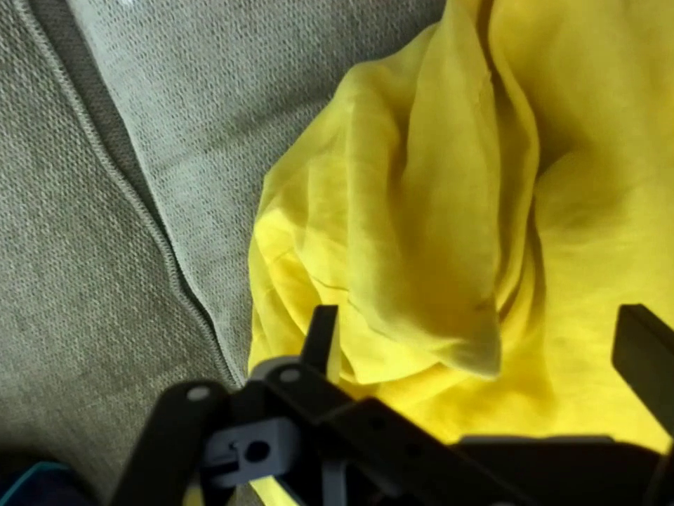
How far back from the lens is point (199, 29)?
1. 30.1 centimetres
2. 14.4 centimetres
1
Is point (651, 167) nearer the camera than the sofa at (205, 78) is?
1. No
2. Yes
2
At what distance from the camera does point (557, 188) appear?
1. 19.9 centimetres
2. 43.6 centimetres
1
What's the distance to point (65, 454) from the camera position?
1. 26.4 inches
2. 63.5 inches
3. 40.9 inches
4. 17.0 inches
4
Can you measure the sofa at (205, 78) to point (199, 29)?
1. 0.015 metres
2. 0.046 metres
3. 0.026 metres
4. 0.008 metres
3
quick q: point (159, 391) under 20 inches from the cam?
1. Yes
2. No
1
